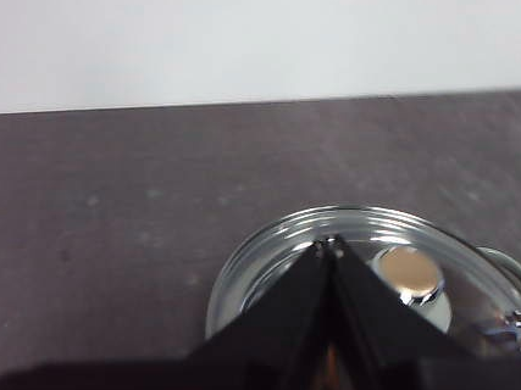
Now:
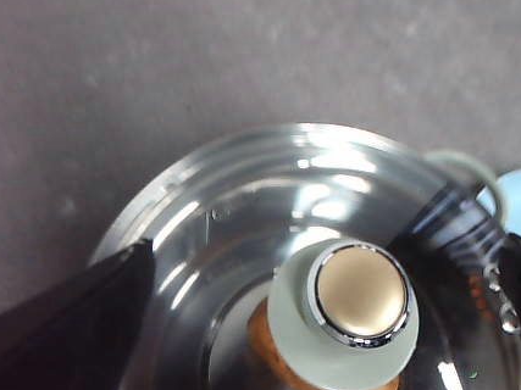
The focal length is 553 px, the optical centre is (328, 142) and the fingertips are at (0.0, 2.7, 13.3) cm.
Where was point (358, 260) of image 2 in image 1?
[407, 254]
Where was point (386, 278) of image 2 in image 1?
[426, 267]
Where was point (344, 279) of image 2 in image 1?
[398, 263]
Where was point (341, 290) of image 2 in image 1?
[394, 268]
